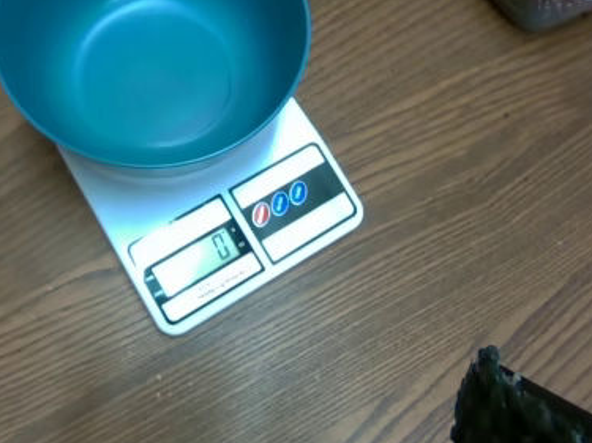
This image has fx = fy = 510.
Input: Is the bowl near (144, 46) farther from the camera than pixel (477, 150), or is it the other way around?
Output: Pixel (477, 150), it's more distant.
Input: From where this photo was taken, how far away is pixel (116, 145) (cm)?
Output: It's roughly 29.7 centimeters from the lens.
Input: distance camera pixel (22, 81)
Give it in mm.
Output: It's roughly 251 millimeters from the lens.
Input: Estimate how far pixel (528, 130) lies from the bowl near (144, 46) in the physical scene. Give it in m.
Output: They're about 0.284 meters apart.
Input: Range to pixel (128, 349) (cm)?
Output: The camera is 30.7 centimeters from pixel (128, 349).
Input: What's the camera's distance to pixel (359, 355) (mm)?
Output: Estimated at 335 millimeters.
